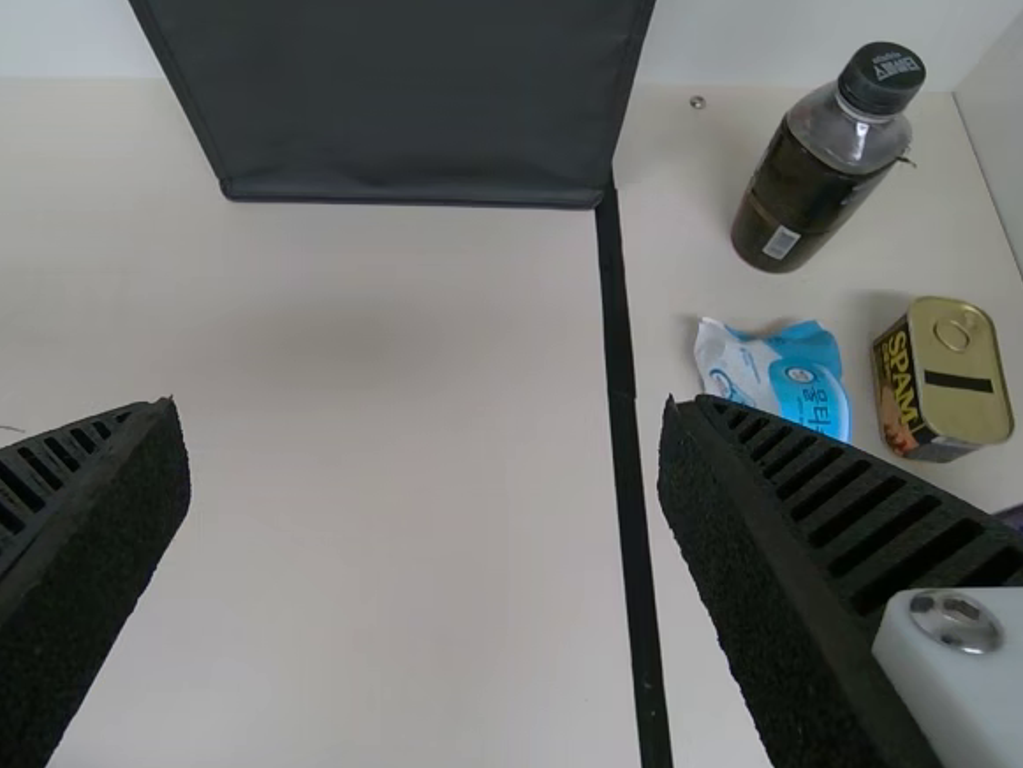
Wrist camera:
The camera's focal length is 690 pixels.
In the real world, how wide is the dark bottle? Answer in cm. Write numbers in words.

Seven centimetres

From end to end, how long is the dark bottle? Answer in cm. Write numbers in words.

Seventeen centimetres

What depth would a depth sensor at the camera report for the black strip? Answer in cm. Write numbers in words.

Forty-five centimetres

